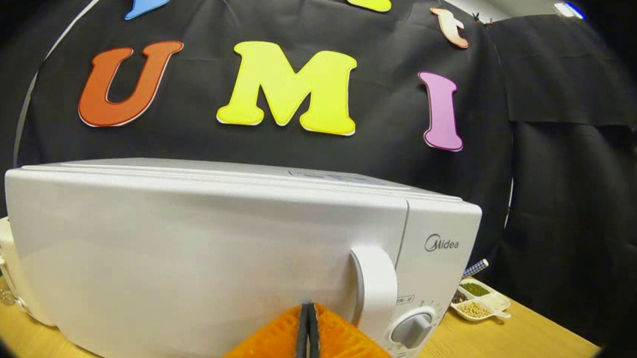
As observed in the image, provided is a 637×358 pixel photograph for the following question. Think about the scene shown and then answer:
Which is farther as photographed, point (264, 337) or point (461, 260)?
point (461, 260)

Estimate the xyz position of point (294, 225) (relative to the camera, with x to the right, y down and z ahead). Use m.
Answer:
(-0.012, 0.026, 0.116)

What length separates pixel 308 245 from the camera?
118mm

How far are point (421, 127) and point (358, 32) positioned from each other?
0.389 m

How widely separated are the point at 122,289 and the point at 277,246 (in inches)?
4.11

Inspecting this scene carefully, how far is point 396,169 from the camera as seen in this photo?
0.621 metres

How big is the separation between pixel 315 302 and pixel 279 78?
1.920 ft

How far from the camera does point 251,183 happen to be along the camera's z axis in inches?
4.53

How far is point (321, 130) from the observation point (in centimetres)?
58.6

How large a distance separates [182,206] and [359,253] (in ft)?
0.312

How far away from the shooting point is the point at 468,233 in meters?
0.145

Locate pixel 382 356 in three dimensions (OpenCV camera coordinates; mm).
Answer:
(28, 82, 71)

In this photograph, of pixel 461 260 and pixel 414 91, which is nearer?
pixel 461 260

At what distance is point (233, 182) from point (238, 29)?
2.163 ft

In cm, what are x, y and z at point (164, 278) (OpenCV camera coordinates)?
(-8.4, 5.9, 10.0)

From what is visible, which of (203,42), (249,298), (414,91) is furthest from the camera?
(414,91)

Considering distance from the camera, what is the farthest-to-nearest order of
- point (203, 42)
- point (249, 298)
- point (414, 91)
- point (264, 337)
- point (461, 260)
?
point (414, 91) → point (203, 42) → point (461, 260) → point (249, 298) → point (264, 337)

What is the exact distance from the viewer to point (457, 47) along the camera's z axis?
0.704 meters

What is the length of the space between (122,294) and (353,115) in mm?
617

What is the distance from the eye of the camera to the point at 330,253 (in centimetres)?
12.1

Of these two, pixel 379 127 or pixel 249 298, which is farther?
pixel 379 127

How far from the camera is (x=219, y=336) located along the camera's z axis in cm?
10.8

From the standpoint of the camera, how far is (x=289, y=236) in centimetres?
11.5
